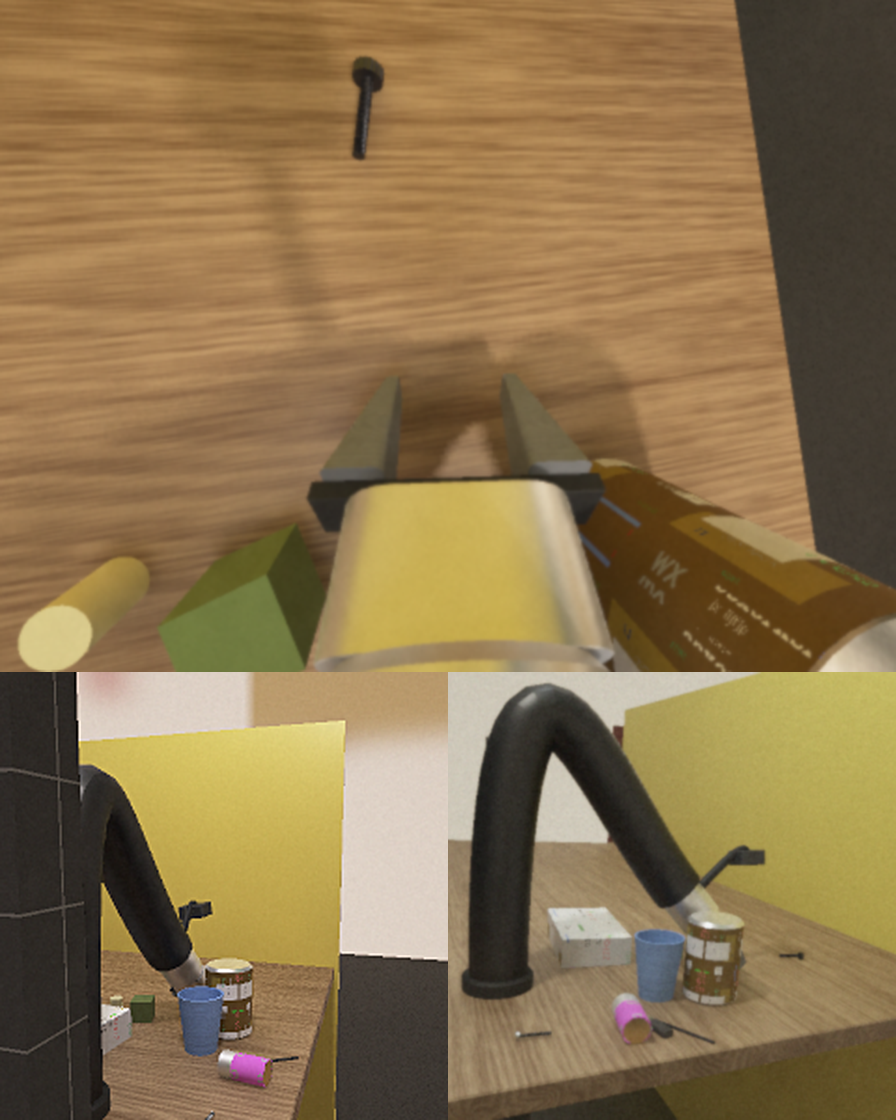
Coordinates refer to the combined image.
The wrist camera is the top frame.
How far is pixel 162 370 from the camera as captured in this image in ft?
0.471

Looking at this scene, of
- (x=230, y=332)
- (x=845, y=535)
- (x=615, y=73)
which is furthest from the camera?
(x=845, y=535)

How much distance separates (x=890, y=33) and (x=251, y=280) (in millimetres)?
2644

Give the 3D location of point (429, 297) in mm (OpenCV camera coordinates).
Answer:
(-9, -19, 163)

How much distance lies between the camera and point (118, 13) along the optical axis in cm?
14.8

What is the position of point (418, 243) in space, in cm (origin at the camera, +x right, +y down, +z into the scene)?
(-1.5, -4.5, 16.3)

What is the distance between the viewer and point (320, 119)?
0.159 m

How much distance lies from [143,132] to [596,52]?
0.748 feet

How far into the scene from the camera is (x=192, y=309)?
14.7 centimetres

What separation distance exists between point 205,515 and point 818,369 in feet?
6.204

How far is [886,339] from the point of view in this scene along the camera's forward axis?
1.338m

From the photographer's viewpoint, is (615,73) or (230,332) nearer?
(230,332)

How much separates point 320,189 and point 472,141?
3.10 inches

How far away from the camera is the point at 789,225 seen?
129.1 centimetres

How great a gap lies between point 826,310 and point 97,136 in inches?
77.86

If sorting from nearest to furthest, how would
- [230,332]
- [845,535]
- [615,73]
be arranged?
[230,332], [615,73], [845,535]

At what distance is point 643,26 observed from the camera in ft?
0.621

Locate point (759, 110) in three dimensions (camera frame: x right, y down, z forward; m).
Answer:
(1.199, -0.868, 1.295)

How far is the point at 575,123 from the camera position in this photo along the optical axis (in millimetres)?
180

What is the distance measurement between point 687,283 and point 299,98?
0.220 m

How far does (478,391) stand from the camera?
0.165 meters

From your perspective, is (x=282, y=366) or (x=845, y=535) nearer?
(x=282, y=366)
